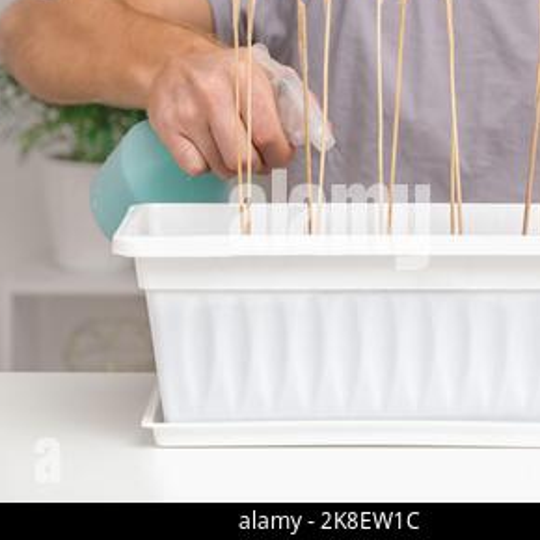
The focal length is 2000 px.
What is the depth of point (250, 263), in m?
1.39
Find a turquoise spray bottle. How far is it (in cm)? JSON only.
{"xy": [146, 179], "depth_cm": 168.2}
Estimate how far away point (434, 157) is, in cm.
218.4
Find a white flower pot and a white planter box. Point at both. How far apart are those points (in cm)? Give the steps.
White flower pot: pixel (75, 218), depth ≈ 325.8 cm
White planter box: pixel (378, 310), depth ≈ 140.3 cm
Gap in the image plane ≈ 45.7 cm
Depth gap = 325.8 − 140.3 = 185.5 cm
Straight-line distance = √(gap in the image plane² + depth gap²) = √(45.7² + 185.5²) = 191.0 cm
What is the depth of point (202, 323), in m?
1.41
